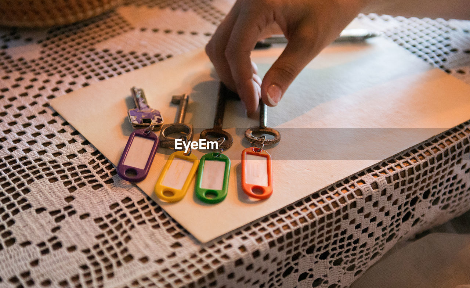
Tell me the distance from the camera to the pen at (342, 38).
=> About 561 millimeters
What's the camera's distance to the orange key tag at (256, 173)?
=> About 389 millimeters
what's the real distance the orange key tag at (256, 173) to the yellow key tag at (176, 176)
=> About 63 millimeters
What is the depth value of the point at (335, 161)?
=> About 406 millimeters
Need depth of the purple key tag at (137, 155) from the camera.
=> About 401 millimeters
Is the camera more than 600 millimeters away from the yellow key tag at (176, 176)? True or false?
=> False
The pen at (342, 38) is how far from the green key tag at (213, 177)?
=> About 268 millimeters
